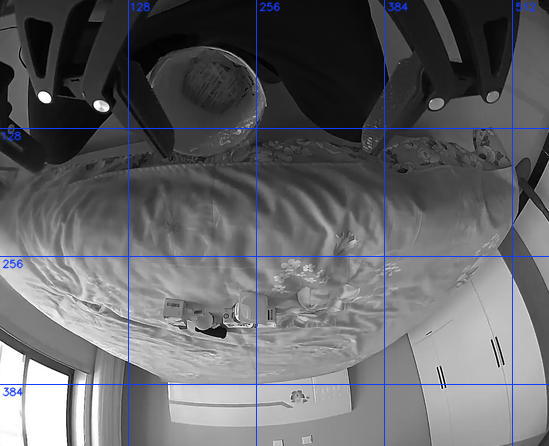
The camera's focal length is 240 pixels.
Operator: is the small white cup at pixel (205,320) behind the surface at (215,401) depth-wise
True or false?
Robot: false
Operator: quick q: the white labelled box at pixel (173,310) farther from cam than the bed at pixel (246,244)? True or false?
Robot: true
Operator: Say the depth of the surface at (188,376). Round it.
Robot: roughly 152 cm
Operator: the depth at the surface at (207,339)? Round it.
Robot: roughly 69 cm
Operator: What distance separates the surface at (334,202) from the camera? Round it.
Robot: roughly 36 cm
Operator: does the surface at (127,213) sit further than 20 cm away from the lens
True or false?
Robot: true
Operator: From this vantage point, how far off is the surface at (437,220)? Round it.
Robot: roughly 37 cm
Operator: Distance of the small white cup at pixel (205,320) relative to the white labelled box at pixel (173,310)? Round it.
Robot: roughly 8 cm
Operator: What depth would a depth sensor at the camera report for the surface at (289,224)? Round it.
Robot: roughly 36 cm
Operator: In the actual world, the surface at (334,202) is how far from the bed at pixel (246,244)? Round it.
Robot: roughly 15 cm
